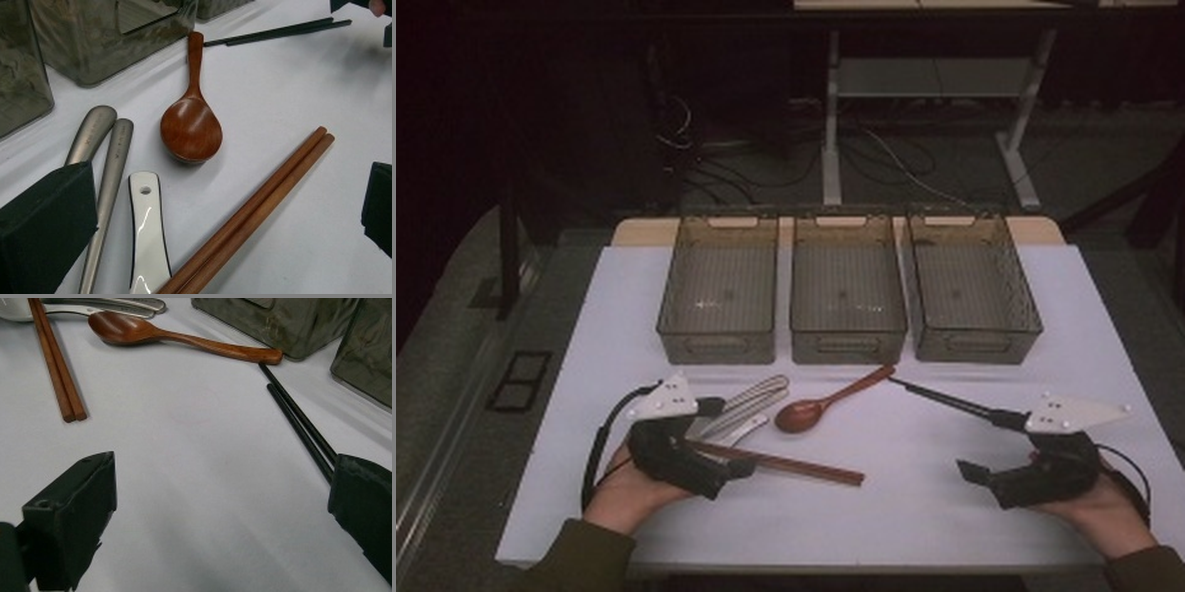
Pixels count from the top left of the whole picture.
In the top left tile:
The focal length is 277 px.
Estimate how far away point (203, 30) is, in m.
0.314
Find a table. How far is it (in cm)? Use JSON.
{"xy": [331, 96], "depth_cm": 27.1}
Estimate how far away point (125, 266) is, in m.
0.134
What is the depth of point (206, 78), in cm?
25.0
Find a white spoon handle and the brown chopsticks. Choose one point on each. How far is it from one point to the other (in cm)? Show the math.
White spoon handle: pixel (147, 234), depth ≈ 14.0 cm
Brown chopsticks: pixel (247, 217), depth ≈ 15.8 cm
Offset in the image plane ≈ 5.4 cm
Depth offset = 15.8 - 14.0 = 1.8 cm
Total distance = sqrt(offset in the image plane^2 + depth offset^2) = sqrt(5.4^2 + 1.8^2) = 5.7 cm
